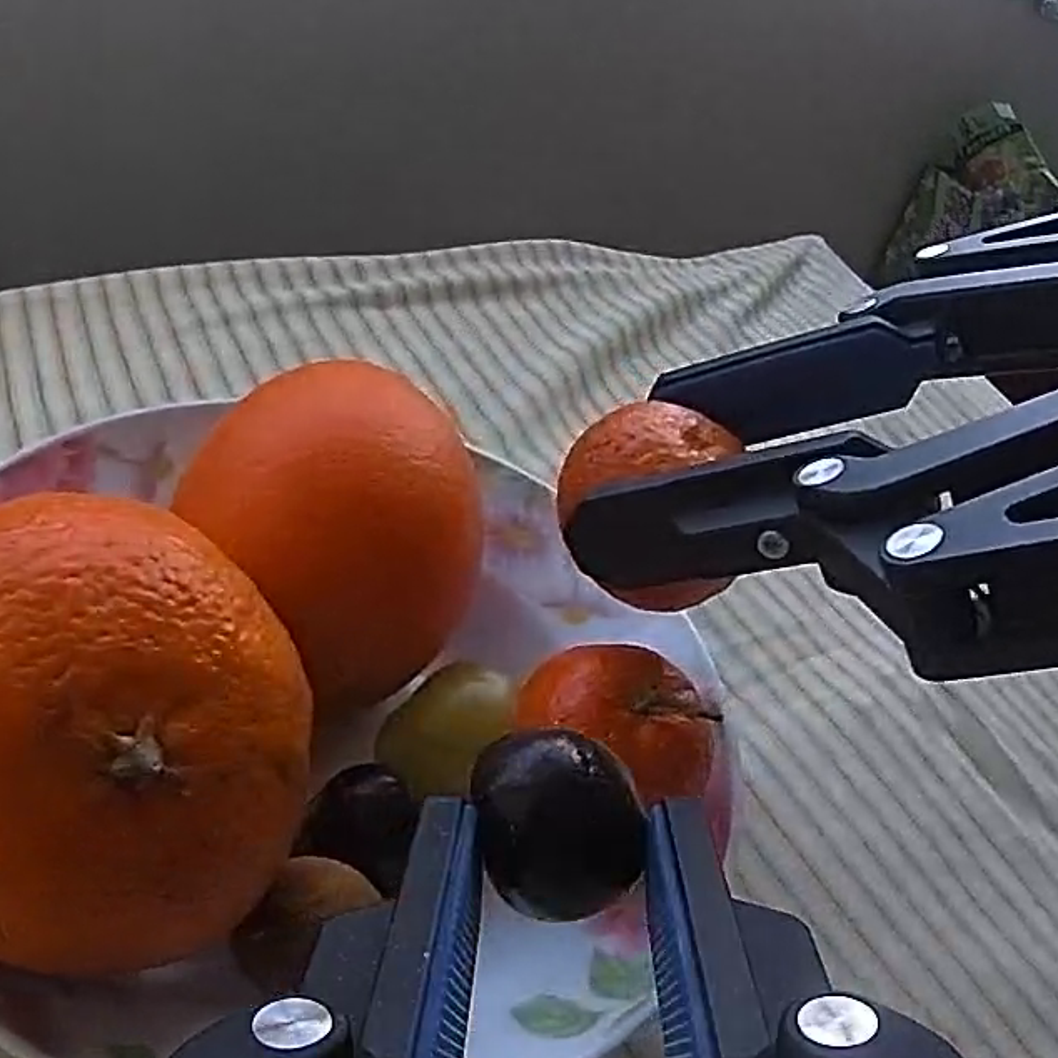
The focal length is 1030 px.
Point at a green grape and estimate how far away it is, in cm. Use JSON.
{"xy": [444, 718], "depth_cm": 18.8}
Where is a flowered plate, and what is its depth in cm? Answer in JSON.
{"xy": [569, 1002], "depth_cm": 15.8}
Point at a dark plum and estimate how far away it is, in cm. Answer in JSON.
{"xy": [561, 826], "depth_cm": 11.1}
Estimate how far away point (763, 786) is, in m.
0.242
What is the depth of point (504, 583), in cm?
23.8
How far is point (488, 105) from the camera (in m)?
0.570
